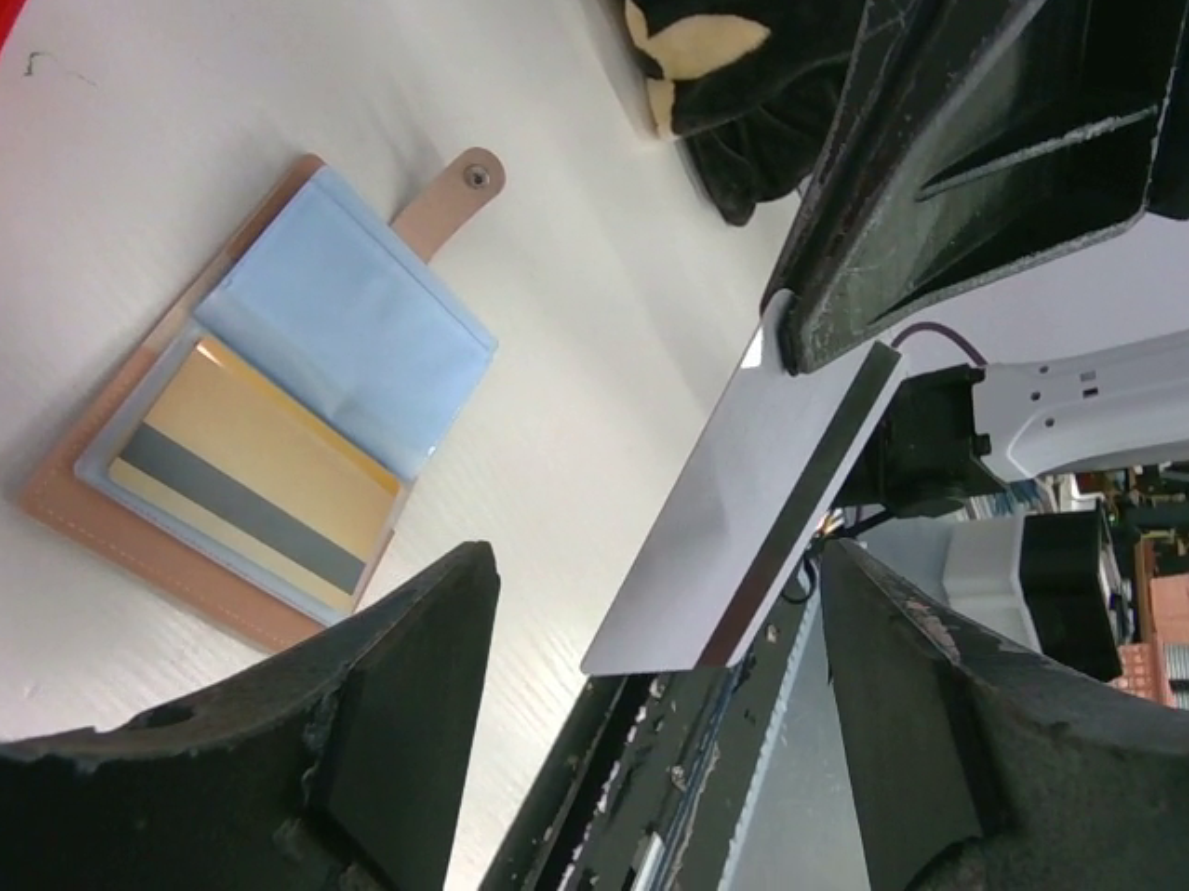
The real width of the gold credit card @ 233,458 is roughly 2.0 in.
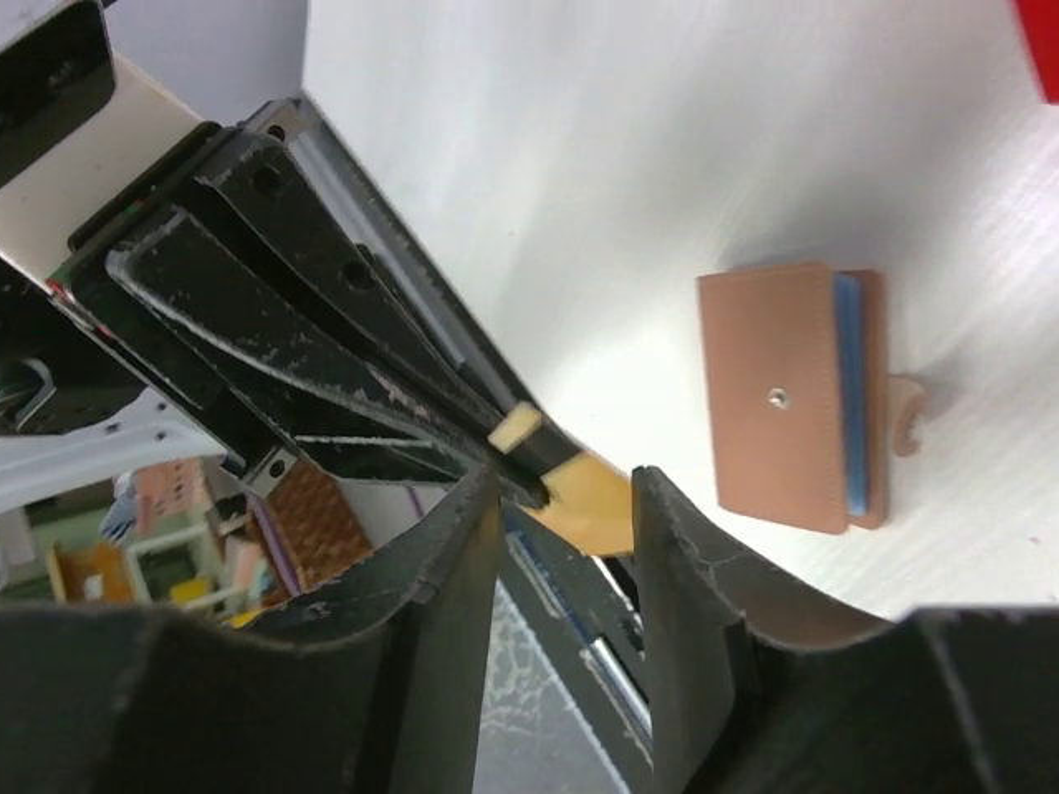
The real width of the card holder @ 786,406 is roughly 2.9 in.
